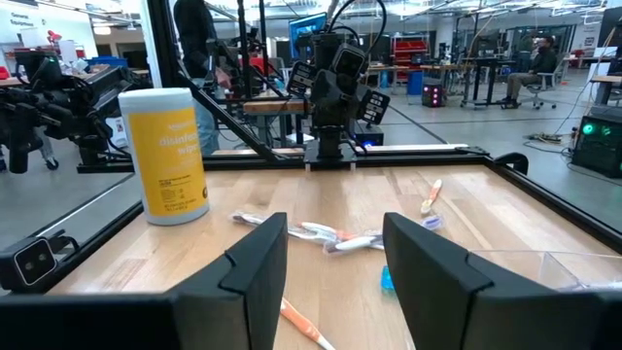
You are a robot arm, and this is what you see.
Query: What is the length of the yellow label at its widest or tallest, whichever is longer (mm)?
Result: 164 mm
Query: How far do you reckon the yellow label at (165,135) is from the toothbrush at (426,205) (mm)?
Result: 440 mm
Query: Depth estimate for the toothbrush at (426,205), please. In mm, please.
Result: 548 mm
